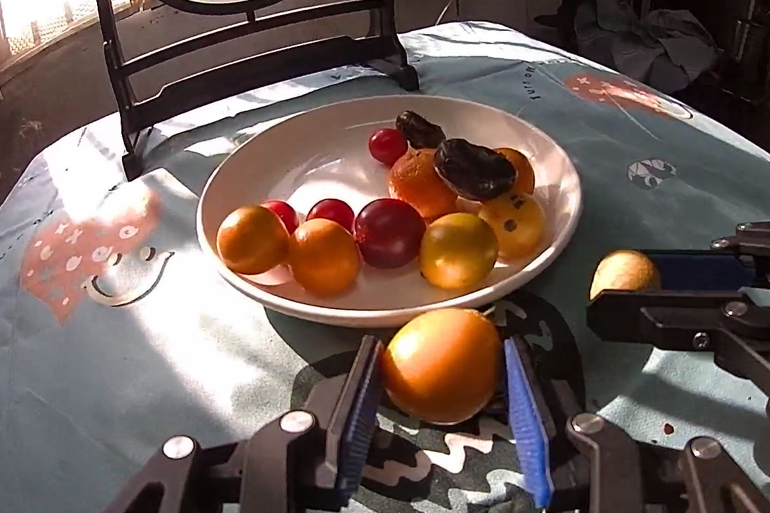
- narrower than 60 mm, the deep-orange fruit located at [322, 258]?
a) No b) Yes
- b)
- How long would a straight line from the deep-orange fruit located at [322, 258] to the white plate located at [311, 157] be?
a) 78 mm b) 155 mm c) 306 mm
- b)
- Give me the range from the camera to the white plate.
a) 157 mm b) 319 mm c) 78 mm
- b)
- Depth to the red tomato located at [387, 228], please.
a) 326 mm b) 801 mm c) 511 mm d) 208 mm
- d)
